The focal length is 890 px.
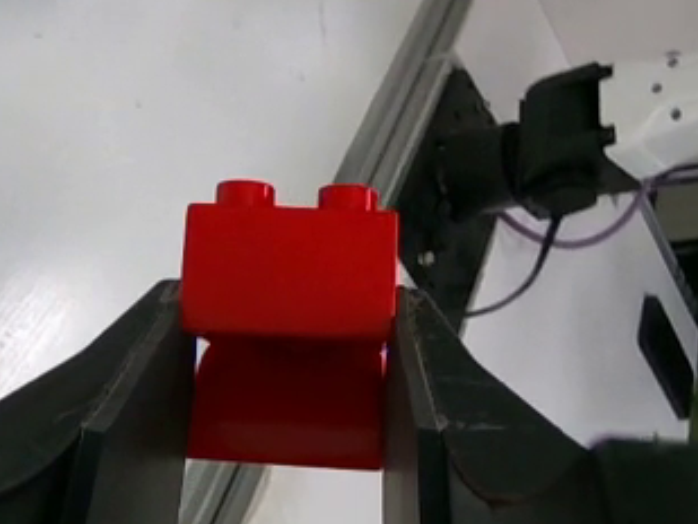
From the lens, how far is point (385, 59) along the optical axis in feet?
2.117

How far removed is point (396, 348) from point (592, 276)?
0.817m

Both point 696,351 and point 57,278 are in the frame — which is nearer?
point 57,278

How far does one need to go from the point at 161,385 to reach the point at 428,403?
0.038 m

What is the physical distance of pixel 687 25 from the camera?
83.2cm

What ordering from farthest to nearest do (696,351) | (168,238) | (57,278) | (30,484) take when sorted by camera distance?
1. (696,351)
2. (168,238)
3. (57,278)
4. (30,484)

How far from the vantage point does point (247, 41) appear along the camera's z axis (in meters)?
0.522

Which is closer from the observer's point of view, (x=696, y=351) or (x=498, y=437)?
(x=498, y=437)

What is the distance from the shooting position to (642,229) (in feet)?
3.413

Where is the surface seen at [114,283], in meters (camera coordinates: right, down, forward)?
(-0.112, 0.010, 0.421)

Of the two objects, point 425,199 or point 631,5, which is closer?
point 425,199

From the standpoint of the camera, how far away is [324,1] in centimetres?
59.2

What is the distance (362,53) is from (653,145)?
0.208 metres

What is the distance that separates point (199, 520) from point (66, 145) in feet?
0.650

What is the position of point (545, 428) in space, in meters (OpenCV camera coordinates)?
(0.019, 0.016, 0.089)

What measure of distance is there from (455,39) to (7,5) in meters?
0.412

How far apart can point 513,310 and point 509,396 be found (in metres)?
0.660

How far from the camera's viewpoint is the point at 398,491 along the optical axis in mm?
103

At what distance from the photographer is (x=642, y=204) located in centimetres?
105.8

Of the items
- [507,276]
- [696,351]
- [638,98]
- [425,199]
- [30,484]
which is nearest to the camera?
[30,484]

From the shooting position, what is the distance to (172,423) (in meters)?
0.124

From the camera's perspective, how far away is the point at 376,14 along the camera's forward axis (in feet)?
2.113

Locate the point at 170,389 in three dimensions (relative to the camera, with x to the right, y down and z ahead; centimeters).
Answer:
(-2.4, 1.7, 12.1)
